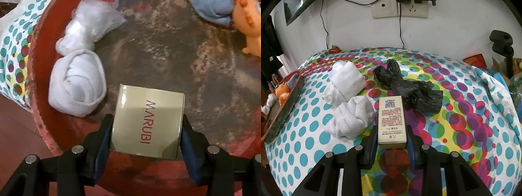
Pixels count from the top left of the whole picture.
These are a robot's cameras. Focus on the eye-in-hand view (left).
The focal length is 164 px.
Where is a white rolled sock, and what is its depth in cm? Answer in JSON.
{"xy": [77, 83], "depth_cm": 11.8}
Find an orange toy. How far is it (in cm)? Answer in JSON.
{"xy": [254, 29], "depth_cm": 14.1}
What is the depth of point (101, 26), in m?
0.15
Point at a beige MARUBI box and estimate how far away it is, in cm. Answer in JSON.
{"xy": [148, 121], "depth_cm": 9.6}
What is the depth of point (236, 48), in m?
0.19
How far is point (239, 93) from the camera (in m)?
0.17
